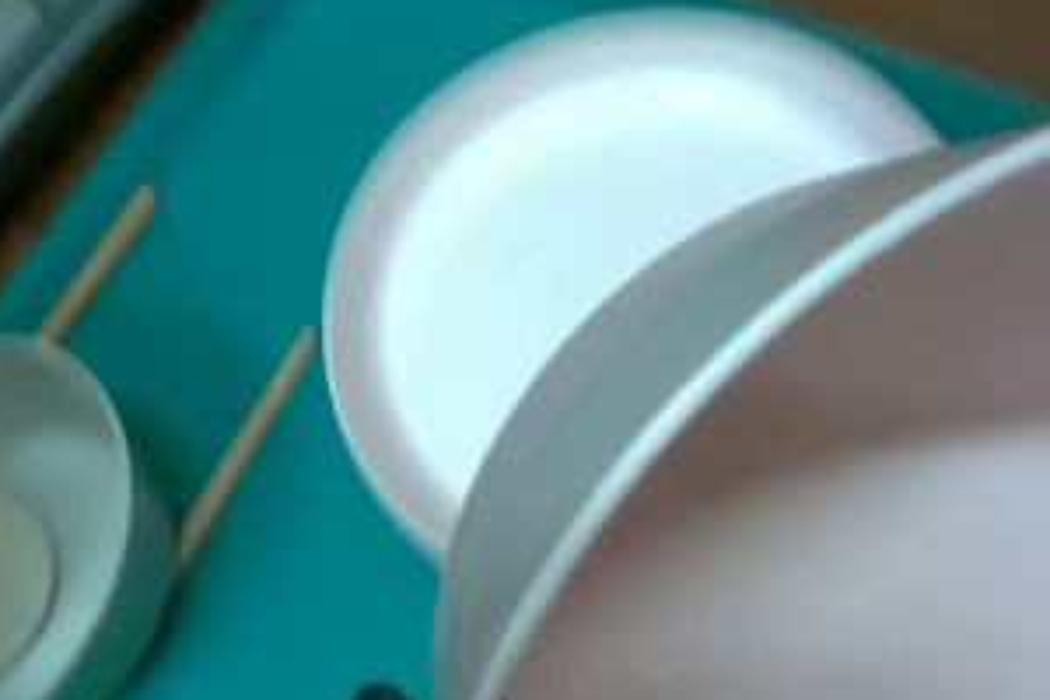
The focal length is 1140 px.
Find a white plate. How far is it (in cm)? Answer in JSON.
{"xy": [638, 117], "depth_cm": 35.8}
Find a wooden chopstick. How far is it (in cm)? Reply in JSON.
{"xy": [127, 229], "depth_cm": 39.1}
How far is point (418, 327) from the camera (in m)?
0.348
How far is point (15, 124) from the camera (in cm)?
38.6
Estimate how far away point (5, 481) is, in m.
0.333
